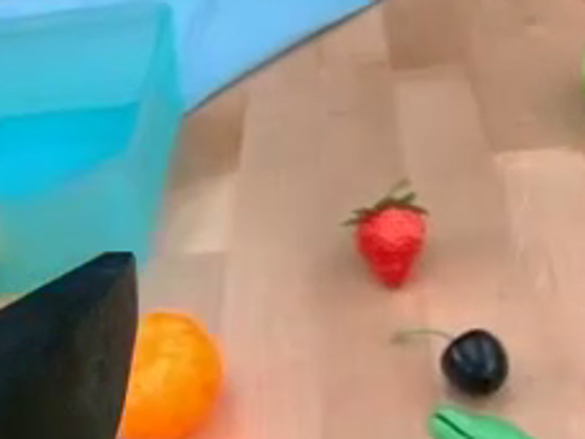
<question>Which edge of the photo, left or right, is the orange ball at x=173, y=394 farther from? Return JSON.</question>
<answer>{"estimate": "right"}</answer>
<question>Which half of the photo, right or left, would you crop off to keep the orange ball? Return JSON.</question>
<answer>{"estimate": "right"}</answer>
